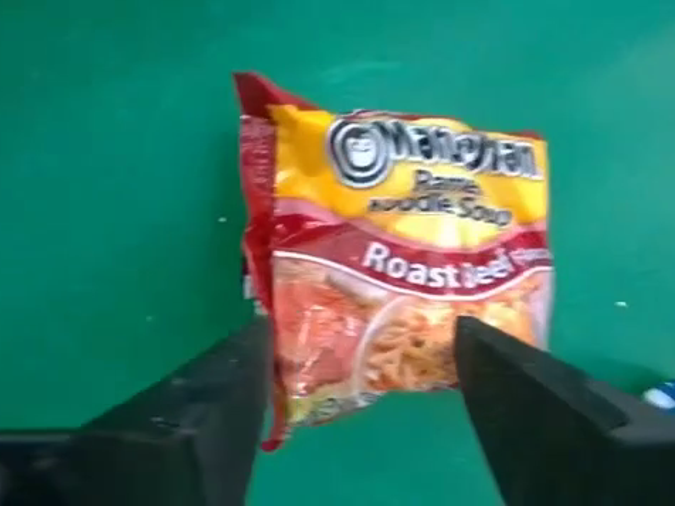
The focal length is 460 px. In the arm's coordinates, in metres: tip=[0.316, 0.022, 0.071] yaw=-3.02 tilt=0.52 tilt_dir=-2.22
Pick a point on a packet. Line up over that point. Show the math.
Packet: pixel (397, 265)
Where the gripper would land: (324, 322)
Offset right in the picture ~ 0.024 m
Offset up in the picture ~ 0.016 m
Picture right, in the arm's axes = (cos(yaw), sin(yaw)) = (cos(-3.02), sin(-3.02)) = (-0.993, -0.121)
Picture up, in the arm's axes = (-sin(yaw), cos(yaw)) = (0.121, -0.993)
Move = offset right * picture right + offset up * picture up = 0.024 * (-0.993, -0.121) + 0.016 * (0.121, -0.993) = (-0.022, -0.019) m
Goal = tip + move = (0.316, 0.022) + (-0.022, -0.019) = (0.294, 0.003) m
Distance to move = sqrt((-0.022)**2 + (-0.019)**2) = 0.029 m
Lined up to begin with (within 0.02 m)? 0.029 >= 0.02, so no
